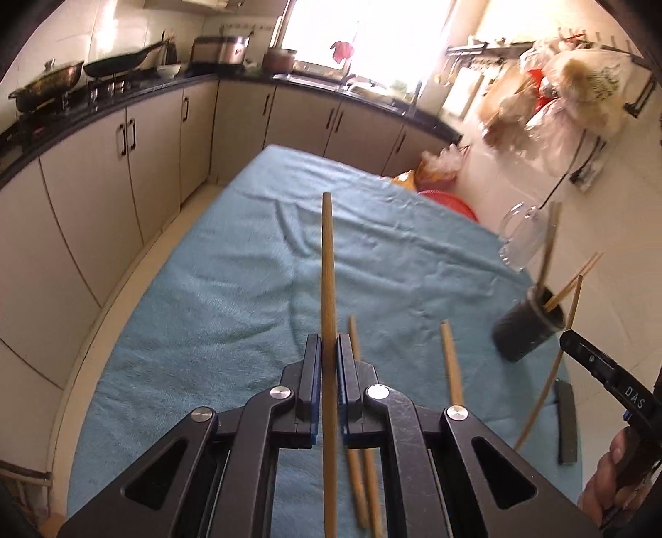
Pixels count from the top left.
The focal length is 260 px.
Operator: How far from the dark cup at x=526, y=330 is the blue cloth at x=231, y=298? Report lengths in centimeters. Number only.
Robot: 36.8
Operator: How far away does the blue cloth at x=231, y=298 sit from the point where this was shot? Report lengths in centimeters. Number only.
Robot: 23.8
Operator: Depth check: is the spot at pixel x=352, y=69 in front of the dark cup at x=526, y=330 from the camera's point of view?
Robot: No
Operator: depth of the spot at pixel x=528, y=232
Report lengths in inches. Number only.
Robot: 17.9
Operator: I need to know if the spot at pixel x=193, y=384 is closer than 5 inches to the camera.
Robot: No
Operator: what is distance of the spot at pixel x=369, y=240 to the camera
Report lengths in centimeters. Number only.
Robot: 37.4
